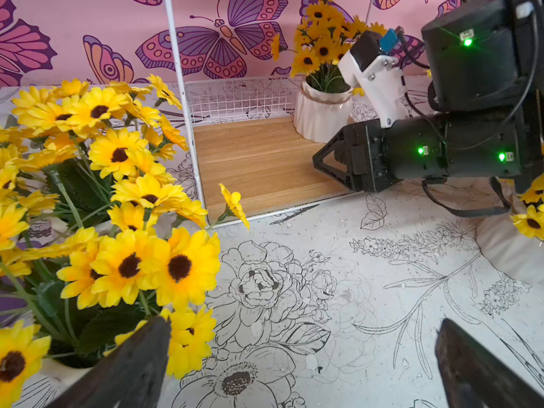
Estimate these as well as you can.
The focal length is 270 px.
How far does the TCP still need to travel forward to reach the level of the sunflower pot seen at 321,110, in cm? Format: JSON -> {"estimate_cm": 35.3}
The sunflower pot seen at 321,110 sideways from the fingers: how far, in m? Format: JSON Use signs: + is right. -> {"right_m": 0.028}
